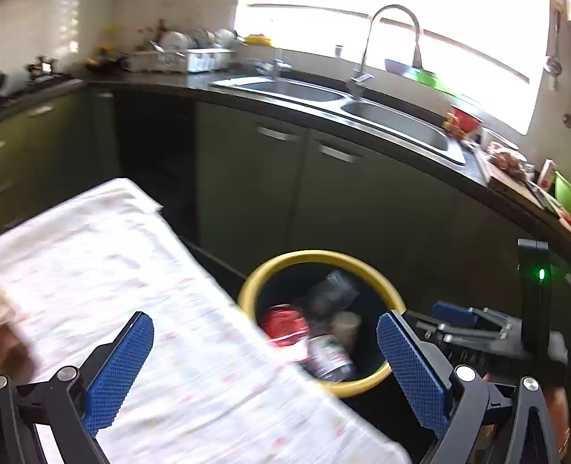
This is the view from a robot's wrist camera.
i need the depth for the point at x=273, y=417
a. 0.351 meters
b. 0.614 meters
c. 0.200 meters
c.

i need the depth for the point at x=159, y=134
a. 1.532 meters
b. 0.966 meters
b.

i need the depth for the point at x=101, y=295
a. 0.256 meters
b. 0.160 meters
a.

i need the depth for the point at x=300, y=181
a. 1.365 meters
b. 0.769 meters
b.

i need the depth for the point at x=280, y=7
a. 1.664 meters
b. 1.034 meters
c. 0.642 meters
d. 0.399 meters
b.

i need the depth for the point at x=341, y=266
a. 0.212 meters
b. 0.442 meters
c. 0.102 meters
b.

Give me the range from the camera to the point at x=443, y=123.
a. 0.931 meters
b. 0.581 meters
a.

